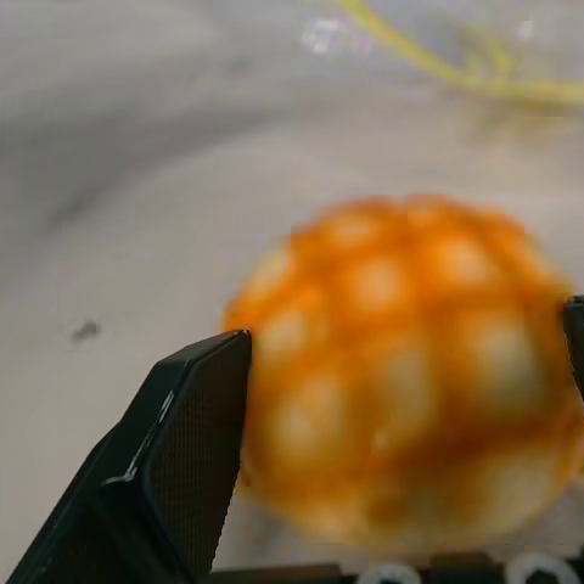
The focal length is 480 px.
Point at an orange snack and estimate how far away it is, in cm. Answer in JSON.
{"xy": [419, 420], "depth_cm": 7.8}
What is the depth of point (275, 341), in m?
0.094
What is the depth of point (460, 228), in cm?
10.0
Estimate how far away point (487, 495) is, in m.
0.081
